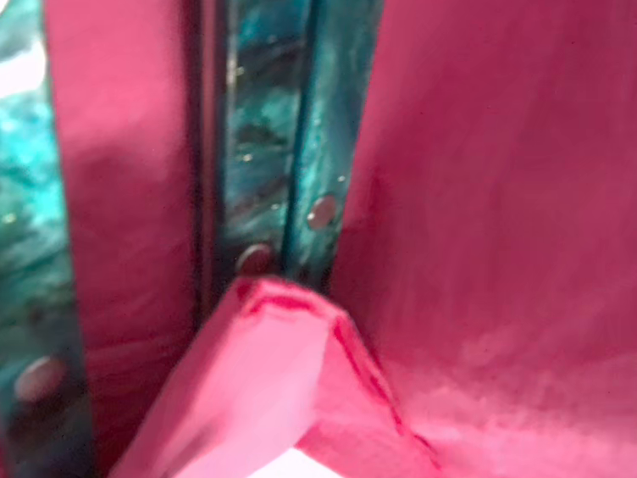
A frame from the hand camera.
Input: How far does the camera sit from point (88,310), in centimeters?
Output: 7.5 centimeters
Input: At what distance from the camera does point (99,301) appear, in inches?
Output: 3.0 inches
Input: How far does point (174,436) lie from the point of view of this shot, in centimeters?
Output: 7.8 centimeters
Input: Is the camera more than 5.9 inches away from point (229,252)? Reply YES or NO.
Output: NO
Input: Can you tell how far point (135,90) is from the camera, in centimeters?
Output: 6.3 centimeters
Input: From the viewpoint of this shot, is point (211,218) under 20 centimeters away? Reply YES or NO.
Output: YES
